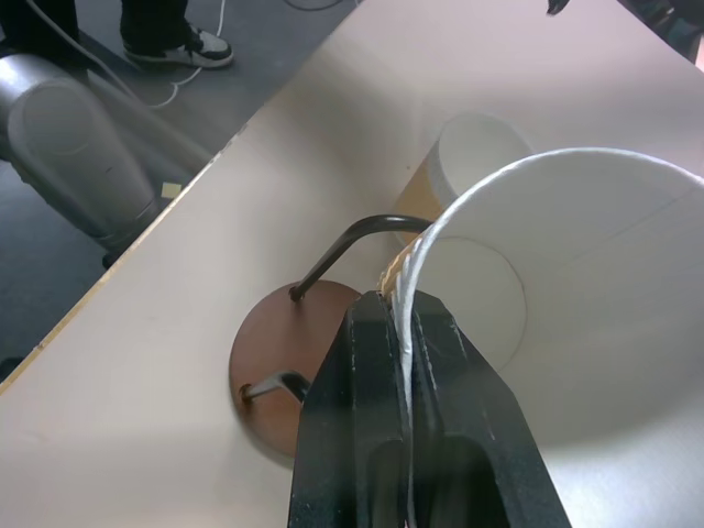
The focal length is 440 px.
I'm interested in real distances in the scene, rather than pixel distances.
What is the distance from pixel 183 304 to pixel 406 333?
0.209 meters

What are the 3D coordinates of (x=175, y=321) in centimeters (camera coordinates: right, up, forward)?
(-9.8, -3.3, 24.7)

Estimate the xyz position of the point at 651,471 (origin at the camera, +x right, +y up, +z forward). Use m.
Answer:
(0.071, -0.048, 0.100)

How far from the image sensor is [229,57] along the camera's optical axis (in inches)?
47.72

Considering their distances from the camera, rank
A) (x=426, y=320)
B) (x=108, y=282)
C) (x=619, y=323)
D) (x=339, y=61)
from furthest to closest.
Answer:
(x=339, y=61) → (x=108, y=282) → (x=619, y=323) → (x=426, y=320)

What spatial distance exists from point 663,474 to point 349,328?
0.284 ft

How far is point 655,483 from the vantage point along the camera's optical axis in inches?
3.88

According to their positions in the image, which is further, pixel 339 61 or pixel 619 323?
pixel 339 61

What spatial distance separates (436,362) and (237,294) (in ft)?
0.701

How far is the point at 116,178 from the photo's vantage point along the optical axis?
0.427 meters

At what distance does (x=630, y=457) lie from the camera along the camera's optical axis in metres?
0.103

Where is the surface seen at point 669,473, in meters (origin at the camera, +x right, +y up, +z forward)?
(0.074, -0.048, 0.099)

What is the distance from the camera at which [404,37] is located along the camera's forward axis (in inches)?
16.05

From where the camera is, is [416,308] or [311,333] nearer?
[416,308]

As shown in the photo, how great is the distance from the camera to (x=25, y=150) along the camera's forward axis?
0.362 m

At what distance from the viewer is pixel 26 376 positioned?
0.217 m

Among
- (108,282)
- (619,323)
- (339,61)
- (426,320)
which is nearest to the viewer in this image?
(426,320)

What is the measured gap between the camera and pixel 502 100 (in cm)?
43.1

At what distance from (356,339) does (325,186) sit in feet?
0.835

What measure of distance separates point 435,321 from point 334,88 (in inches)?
12.58

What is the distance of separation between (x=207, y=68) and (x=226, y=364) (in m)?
1.169

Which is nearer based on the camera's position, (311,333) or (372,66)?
(311,333)

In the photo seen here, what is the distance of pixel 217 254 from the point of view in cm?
26.8
